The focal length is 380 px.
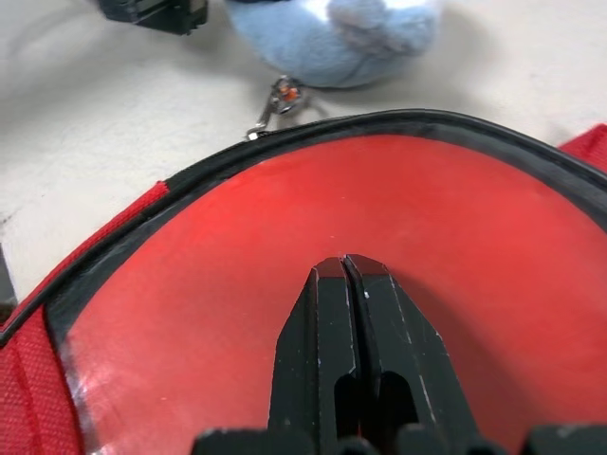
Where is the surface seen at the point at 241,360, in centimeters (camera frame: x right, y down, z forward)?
(-1.5, 3.5, 9.8)

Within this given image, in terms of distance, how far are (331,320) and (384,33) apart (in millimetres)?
115

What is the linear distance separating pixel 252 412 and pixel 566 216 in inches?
4.11

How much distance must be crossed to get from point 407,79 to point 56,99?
0.168 metres

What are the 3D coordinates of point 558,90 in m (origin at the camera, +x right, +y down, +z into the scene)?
(0.102, -0.054, 0.145)

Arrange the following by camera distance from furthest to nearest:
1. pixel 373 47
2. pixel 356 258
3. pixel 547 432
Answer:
1. pixel 373 47
2. pixel 356 258
3. pixel 547 432

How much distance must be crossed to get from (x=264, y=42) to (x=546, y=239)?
0.131 meters

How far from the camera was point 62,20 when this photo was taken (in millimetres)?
214

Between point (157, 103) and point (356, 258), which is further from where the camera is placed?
point (157, 103)

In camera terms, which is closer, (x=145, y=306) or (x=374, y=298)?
(x=374, y=298)

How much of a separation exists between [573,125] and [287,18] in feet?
0.384

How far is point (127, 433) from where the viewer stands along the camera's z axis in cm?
9.2

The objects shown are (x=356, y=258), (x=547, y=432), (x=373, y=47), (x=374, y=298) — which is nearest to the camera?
(x=547, y=432)

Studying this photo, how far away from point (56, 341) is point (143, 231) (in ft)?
0.131

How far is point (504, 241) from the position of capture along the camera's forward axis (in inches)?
4.25

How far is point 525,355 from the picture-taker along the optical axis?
0.092 m

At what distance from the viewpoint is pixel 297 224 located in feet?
0.383

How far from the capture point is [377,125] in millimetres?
134

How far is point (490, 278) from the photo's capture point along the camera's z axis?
10.3cm

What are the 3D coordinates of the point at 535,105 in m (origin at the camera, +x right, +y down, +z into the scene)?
(0.092, -0.048, 0.145)

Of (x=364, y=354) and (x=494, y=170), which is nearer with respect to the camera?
(x=364, y=354)

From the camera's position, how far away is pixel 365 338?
70mm

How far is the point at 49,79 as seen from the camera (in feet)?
0.629
